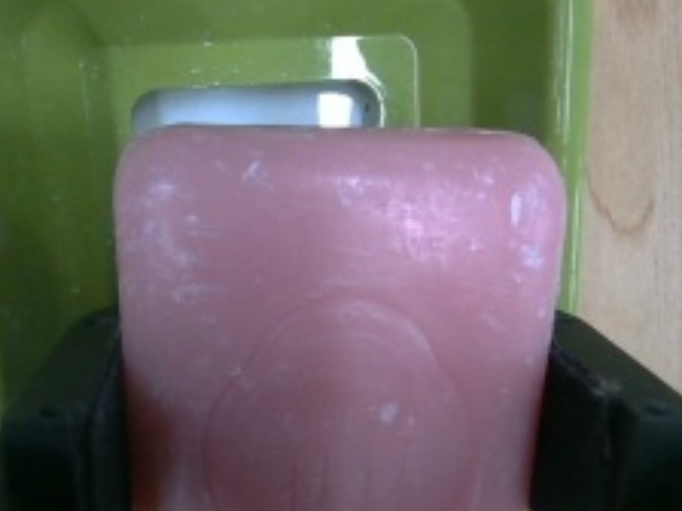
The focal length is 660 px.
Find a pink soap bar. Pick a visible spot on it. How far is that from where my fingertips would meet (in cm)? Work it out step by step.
Where the fingertips would meet: pixel (337, 369), depth ≈ 11.2 cm
Pink soap bar: pixel (336, 253), depth ≈ 6.5 cm
Ahead = object depth − fingertip depth = 6.5 − 11.2 = -4.7 cm
Right of the fingertips ≈ -0.4 cm
Down from the fingertips ≈ -1.4 cm
Distance = √(ahead² + right² + down²) = √((-4.7)² + (-0.4)² + (-1.4)²) = 4.9 cm
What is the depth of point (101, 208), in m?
0.116
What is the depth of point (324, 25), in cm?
11.3
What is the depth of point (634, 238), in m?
0.140
